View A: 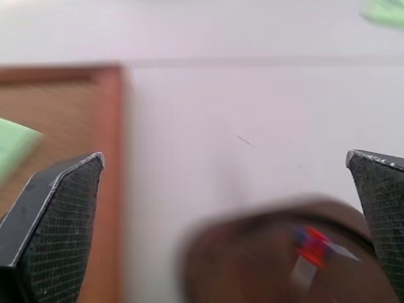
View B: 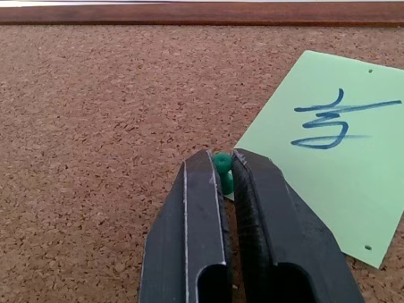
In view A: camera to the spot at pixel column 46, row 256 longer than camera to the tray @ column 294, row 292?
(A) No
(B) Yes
A
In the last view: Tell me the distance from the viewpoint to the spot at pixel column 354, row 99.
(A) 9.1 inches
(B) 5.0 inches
B
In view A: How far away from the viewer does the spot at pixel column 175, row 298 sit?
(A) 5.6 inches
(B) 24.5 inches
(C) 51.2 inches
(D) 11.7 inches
A
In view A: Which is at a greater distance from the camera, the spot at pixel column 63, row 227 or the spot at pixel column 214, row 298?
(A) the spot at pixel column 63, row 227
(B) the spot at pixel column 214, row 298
B
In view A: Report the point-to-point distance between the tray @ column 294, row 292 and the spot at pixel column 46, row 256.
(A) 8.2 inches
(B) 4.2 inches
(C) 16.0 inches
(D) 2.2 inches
B
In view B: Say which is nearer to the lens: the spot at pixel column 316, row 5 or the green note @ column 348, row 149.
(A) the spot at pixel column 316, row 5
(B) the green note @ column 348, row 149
B
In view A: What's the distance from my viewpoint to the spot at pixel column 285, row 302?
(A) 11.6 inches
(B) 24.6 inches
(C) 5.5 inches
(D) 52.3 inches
C
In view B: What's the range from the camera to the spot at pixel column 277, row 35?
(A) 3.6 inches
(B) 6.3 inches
B
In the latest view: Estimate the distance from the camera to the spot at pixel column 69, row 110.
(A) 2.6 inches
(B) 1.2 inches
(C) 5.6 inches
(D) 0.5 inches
C
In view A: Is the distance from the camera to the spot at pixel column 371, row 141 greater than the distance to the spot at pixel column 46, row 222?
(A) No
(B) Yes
B
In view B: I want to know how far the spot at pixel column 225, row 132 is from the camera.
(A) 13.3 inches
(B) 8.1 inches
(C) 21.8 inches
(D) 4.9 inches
D
